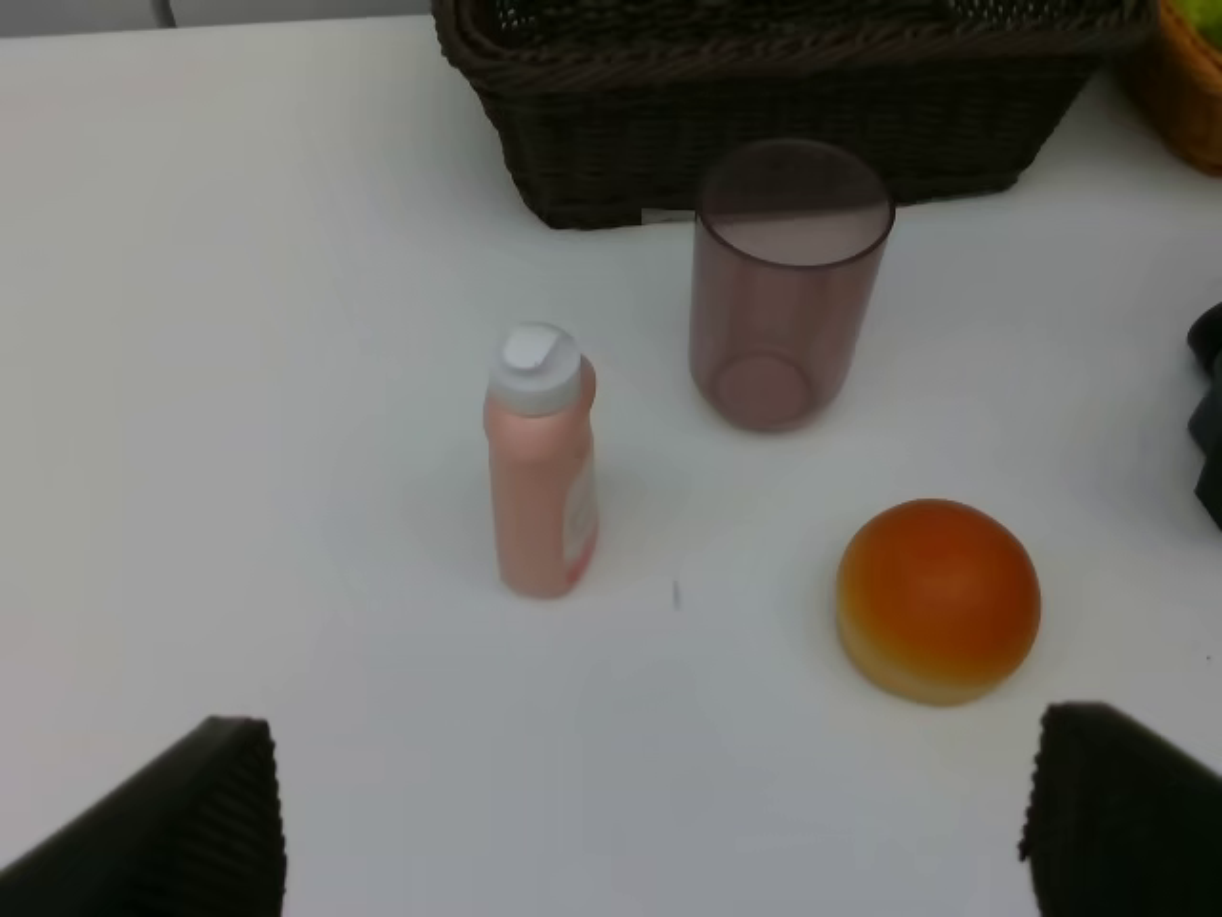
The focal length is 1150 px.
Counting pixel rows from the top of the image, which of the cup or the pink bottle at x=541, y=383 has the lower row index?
the cup
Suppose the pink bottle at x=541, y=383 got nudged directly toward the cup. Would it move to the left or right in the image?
right
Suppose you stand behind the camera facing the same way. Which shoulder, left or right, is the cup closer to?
right
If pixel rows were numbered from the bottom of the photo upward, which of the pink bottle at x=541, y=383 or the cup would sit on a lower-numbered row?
the pink bottle
